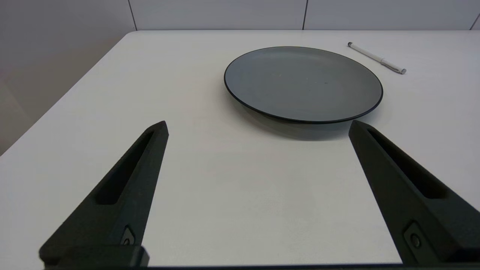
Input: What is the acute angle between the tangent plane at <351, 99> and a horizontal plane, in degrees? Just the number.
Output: 14
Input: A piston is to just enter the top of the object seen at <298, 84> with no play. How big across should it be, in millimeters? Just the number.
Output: 209
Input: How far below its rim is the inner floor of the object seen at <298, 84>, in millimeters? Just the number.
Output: 16
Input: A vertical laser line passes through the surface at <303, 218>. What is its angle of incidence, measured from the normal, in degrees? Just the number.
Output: 0
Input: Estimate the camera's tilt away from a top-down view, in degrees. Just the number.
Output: 49
